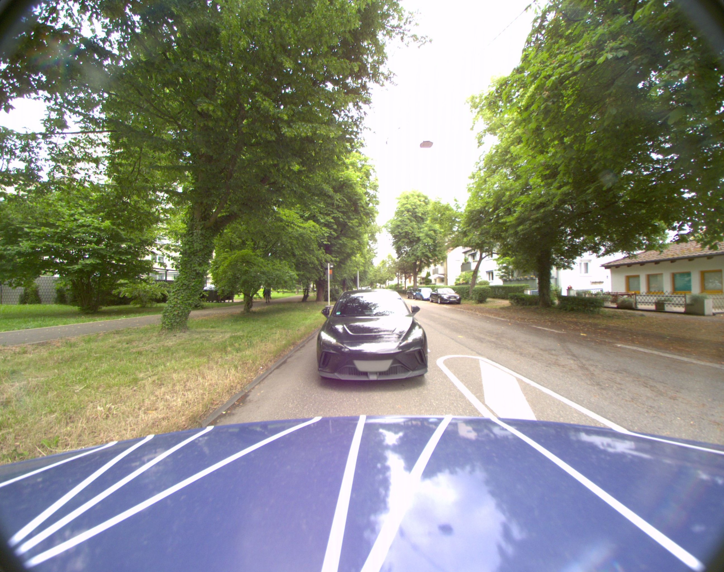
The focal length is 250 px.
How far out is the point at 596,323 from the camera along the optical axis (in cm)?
1032

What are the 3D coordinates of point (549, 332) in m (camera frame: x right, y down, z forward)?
(6.29, 1.48, 8.58)

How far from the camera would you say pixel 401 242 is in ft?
121

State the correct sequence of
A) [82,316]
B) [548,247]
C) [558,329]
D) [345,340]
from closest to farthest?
[345,340] < [558,329] < [548,247] < [82,316]

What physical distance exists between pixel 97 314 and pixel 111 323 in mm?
5130

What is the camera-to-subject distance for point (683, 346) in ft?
22.1

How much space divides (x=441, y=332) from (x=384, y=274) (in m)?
68.3

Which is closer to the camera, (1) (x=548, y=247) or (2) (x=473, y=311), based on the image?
(1) (x=548, y=247)

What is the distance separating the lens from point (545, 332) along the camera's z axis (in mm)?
8596

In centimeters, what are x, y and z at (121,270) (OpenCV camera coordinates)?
(-1176, -90, 1234)

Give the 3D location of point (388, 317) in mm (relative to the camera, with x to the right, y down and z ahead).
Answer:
(516, 589, 5261)

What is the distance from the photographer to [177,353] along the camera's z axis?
18.2 feet

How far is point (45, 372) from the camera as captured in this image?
420 centimetres

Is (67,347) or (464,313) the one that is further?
(464,313)

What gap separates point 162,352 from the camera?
18.3ft

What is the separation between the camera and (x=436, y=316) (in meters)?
13.5

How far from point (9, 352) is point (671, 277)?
26636 mm

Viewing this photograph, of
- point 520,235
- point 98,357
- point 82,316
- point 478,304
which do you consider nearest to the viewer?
point 98,357

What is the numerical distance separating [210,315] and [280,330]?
23.0 feet

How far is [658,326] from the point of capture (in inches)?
367

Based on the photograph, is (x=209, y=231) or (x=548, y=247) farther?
(x=548, y=247)

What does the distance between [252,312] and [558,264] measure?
1842 cm

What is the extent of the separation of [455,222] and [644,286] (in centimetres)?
1237
